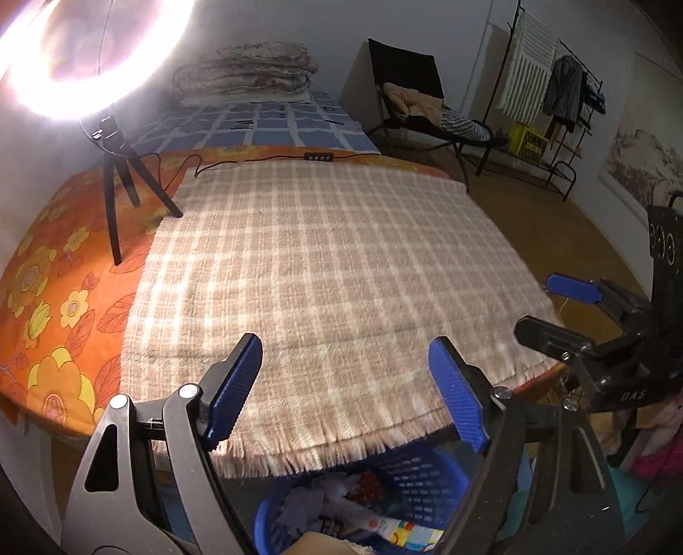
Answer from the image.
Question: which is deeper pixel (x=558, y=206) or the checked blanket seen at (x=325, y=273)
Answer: Pixel (x=558, y=206)

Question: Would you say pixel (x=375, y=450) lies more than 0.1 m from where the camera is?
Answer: Yes

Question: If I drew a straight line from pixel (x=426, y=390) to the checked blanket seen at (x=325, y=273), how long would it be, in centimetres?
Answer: About 18.4 cm

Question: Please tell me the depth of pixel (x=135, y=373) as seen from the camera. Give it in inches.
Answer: About 7.6 in

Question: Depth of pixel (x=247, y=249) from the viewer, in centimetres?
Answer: About 33.6 cm

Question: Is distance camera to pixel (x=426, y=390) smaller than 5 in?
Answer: No

